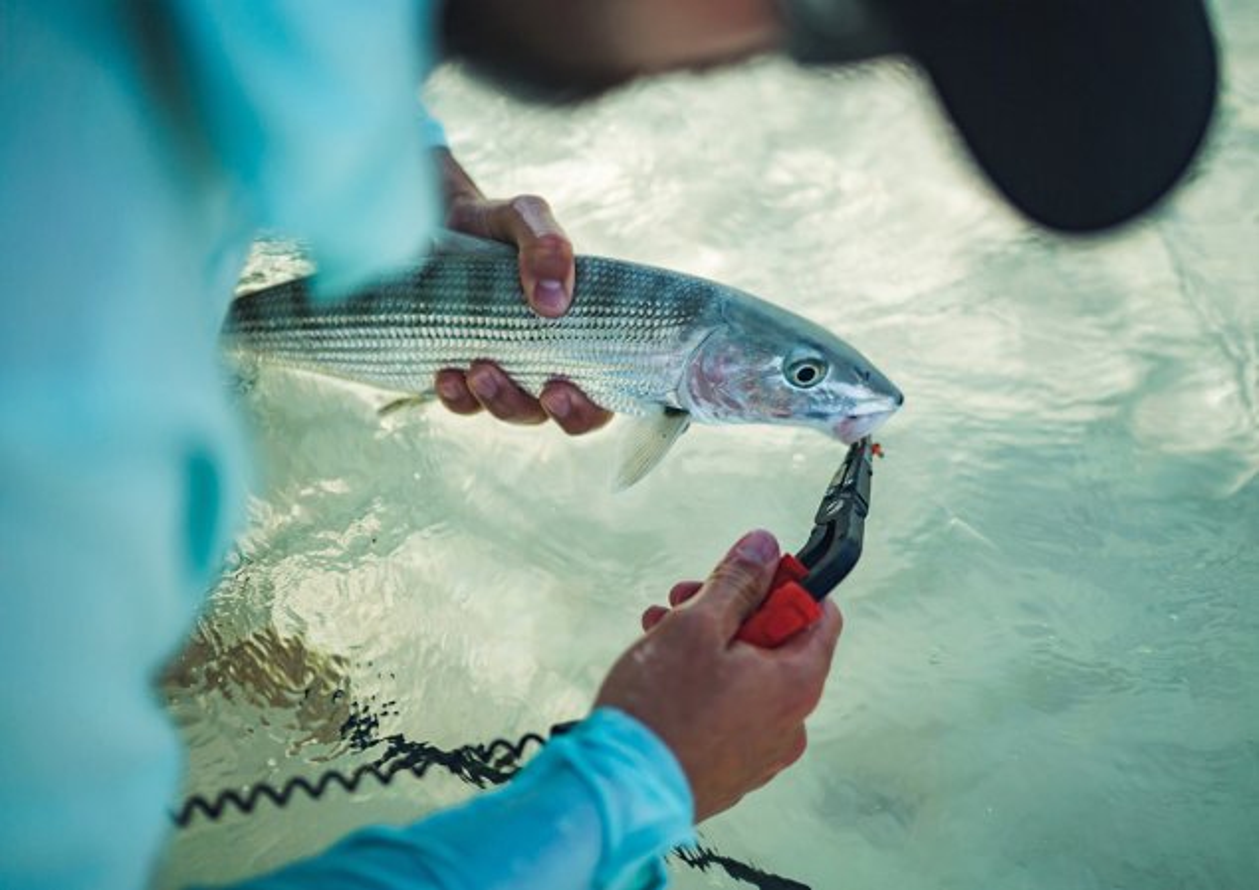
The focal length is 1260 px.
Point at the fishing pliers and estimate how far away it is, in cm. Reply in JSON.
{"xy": [817, 556], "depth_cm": 59.3}
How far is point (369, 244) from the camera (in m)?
0.396
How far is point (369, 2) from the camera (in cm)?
36.0
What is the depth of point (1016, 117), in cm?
51.6
